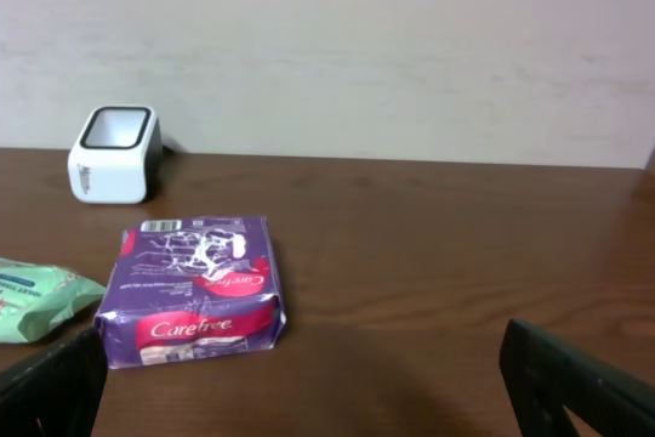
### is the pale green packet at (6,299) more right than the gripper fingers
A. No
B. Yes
A

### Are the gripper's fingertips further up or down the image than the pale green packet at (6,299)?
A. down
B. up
A

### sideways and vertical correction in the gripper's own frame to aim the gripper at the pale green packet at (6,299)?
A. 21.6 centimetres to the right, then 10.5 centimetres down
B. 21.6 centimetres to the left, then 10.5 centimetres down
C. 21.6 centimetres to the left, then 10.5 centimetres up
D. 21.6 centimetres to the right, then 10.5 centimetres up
B

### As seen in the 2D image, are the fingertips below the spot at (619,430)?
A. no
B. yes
A

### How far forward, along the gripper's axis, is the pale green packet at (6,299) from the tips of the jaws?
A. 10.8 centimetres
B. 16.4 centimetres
B

